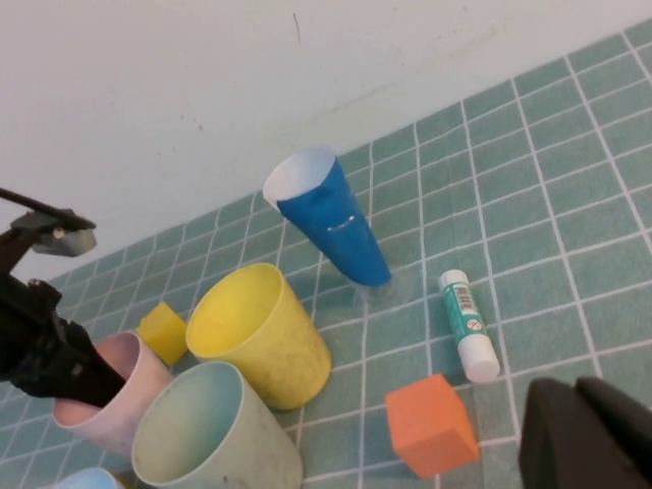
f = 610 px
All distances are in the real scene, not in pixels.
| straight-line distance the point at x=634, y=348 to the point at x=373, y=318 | 16.8cm. |
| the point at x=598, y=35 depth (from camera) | 52.0cm. |
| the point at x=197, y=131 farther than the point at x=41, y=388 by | 20.5cm. |
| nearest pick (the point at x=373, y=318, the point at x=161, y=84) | The point at x=373, y=318. |
